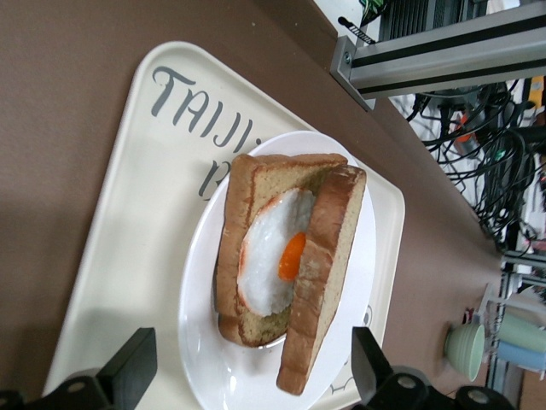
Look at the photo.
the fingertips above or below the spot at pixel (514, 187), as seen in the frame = Below.
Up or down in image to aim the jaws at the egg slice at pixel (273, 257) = Up.
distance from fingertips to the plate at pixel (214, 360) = 7.1 cm.
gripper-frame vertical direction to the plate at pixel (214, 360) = Down.
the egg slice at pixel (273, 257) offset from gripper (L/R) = 0.9 cm right.
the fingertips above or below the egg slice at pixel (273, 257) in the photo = Below.
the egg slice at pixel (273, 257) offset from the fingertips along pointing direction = 4.3 cm.
